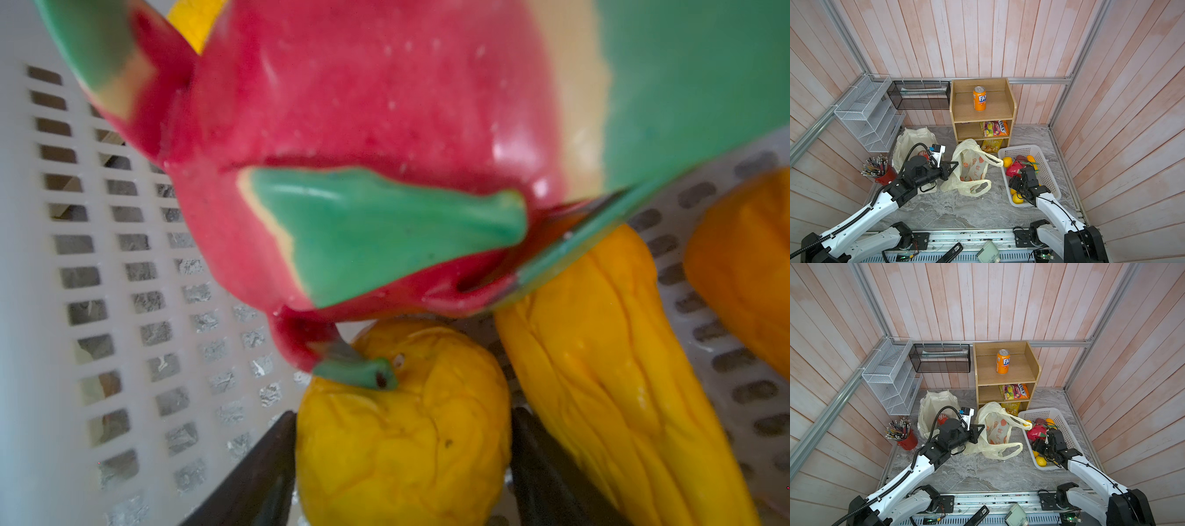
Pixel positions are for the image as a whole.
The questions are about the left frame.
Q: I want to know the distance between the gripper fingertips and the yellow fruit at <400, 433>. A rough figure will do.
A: 3 centimeters.
